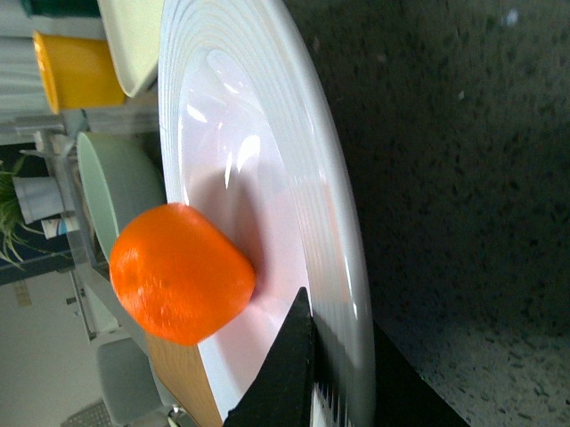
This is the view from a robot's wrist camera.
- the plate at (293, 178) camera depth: 76 millimetres.
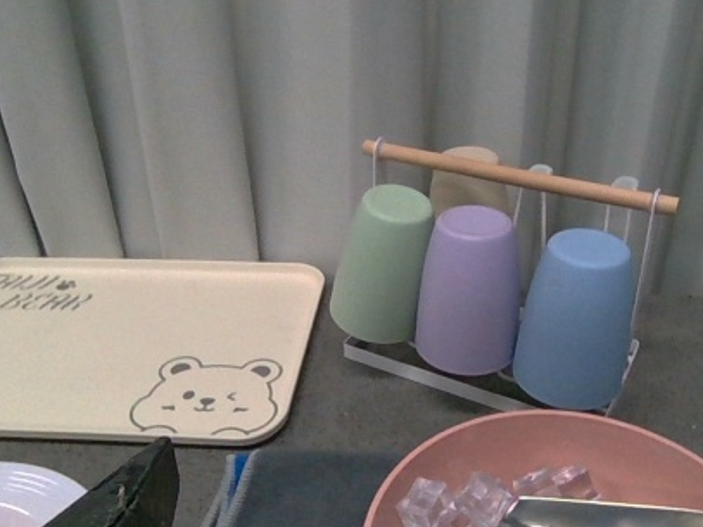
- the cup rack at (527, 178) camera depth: 508 millimetres.
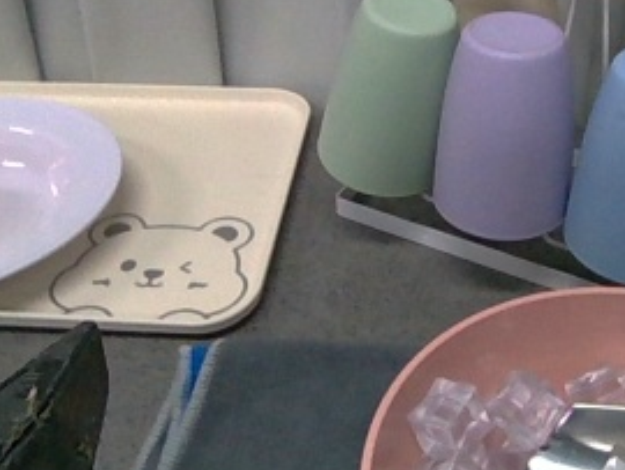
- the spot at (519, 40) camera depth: 448 millimetres.
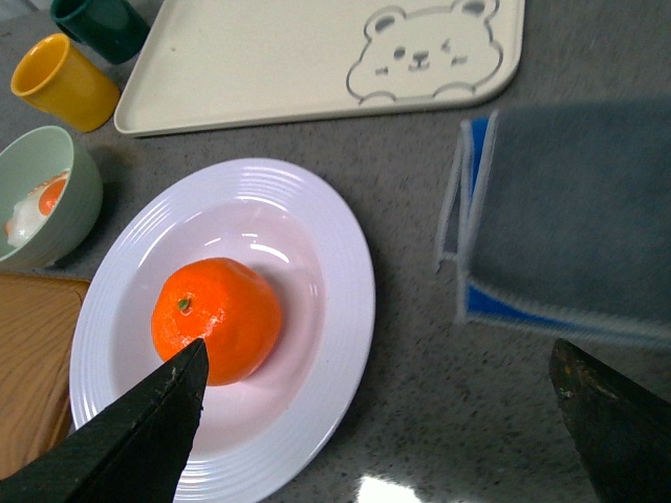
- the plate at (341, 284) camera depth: 232 millimetres.
